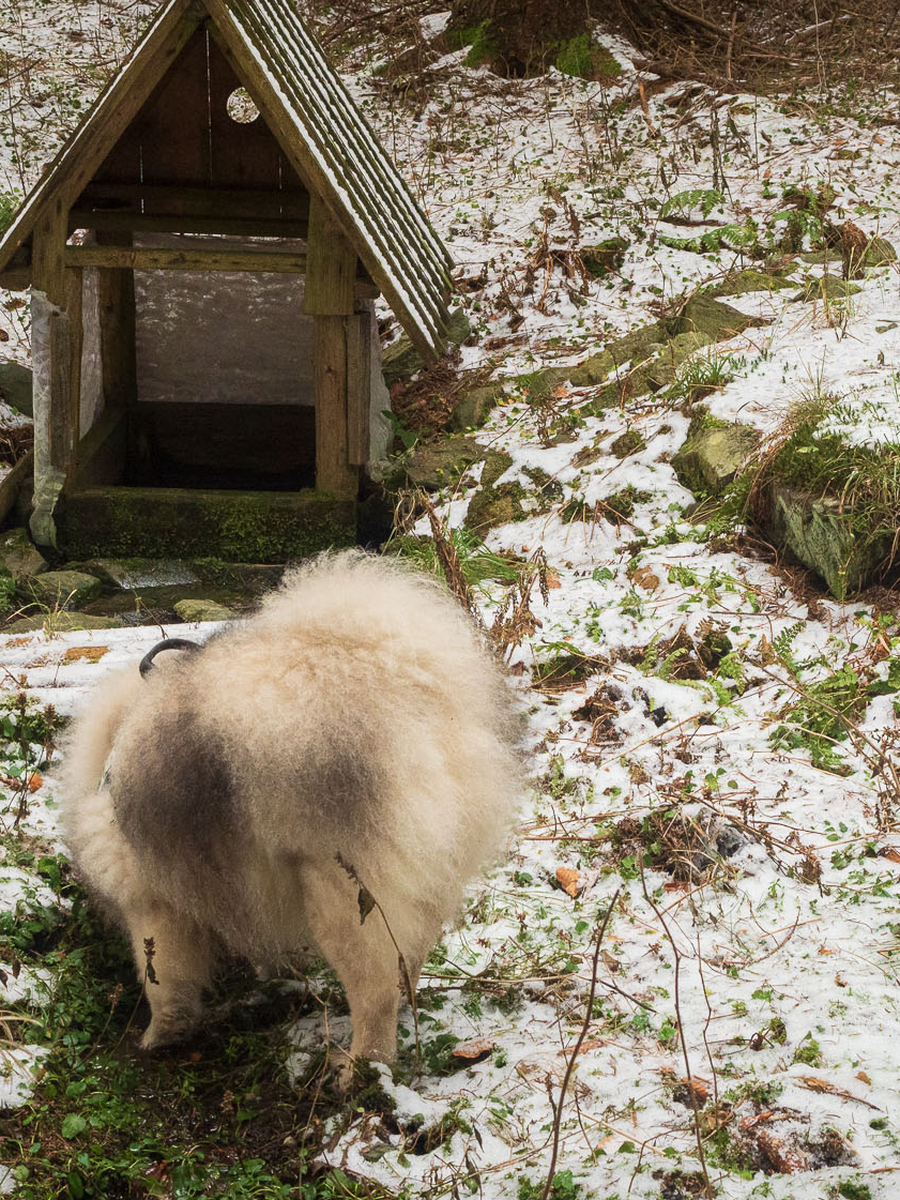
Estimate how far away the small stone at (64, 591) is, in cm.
671.5
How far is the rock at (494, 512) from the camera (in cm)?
693.4
